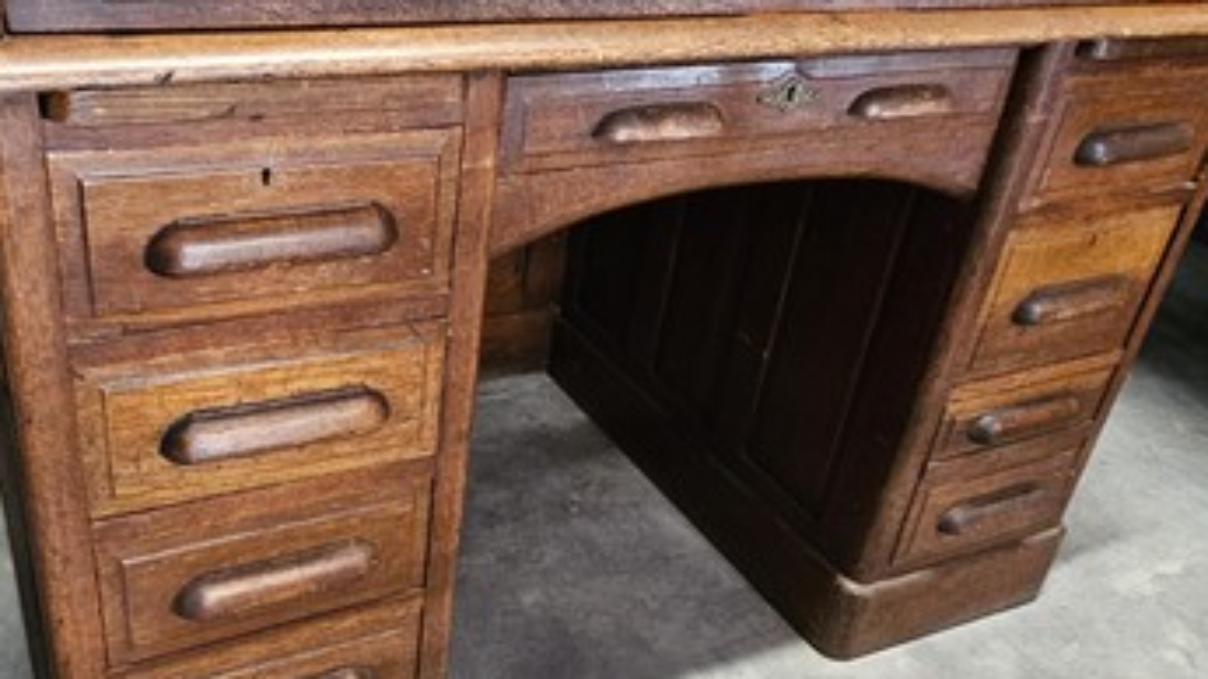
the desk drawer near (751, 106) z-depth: 7 feet.
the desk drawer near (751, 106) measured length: 2 feet.
